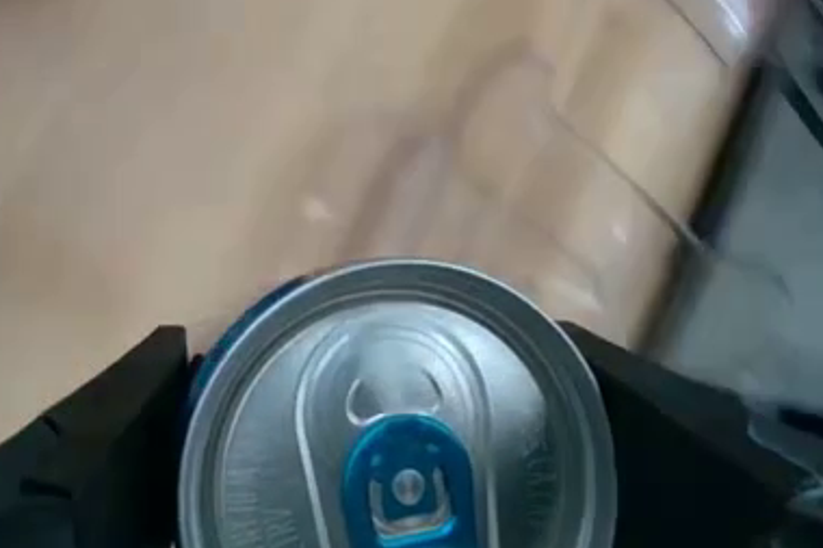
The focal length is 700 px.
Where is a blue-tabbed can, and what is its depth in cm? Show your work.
Position in the image: (393, 455)
Edges: (185, 449), (609, 449)
Apparent size = 609 - 185 = 424 px
True size ≈ 4.9 cm
Distance from the camera = focal length * true size / apparent size = 700 * 4.9 / 424 = 8.1 cm
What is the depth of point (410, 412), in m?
0.076
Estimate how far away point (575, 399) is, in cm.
8.1
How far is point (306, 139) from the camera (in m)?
0.339
